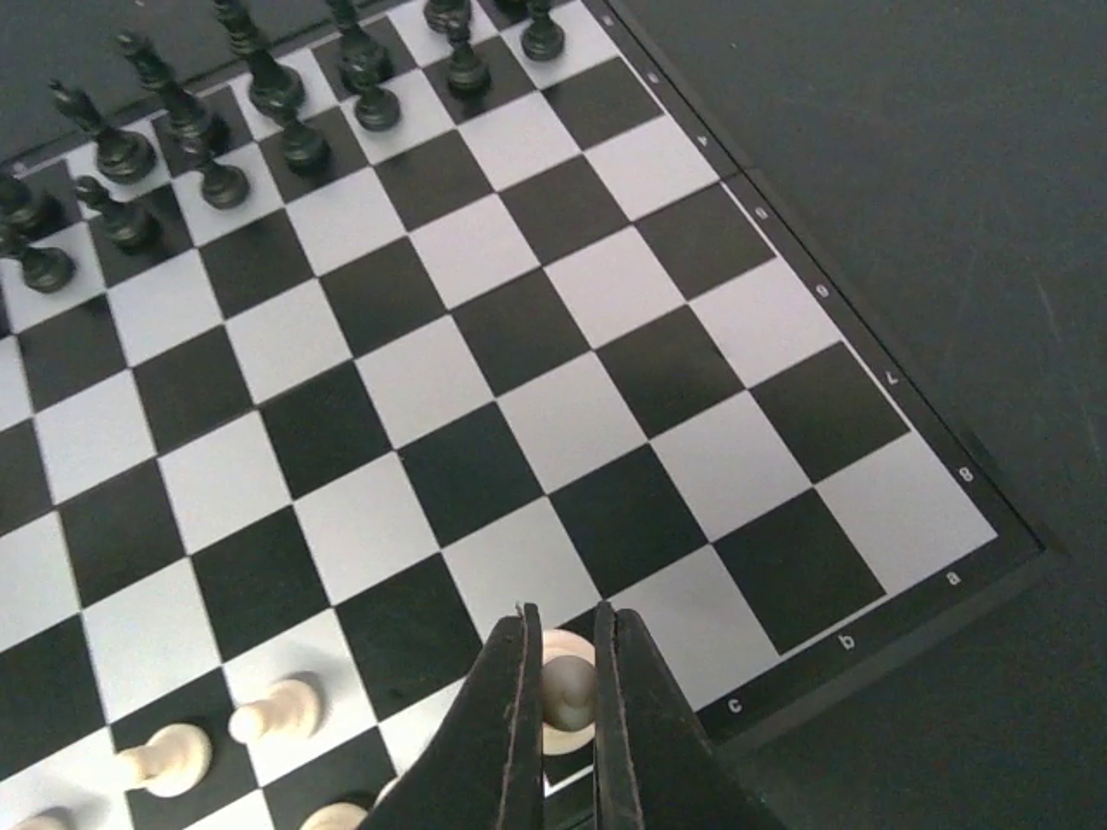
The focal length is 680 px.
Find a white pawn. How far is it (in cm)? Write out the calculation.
Location: (163, 768)
Edge pixels: (125, 784), (210, 741)
Apparent size = sqrt((210 - 125)^2 + (784 - 741)^2) = 95 px
Actual size: about 2.1 cm
Depth = focal length * actual size / apparent size = 680 * 2.1 / 95 = 15.0 cm
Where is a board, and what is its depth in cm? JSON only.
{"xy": [521, 355], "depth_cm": 19.8}
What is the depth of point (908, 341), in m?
0.206
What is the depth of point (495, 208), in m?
0.217
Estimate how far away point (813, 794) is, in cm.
16.6
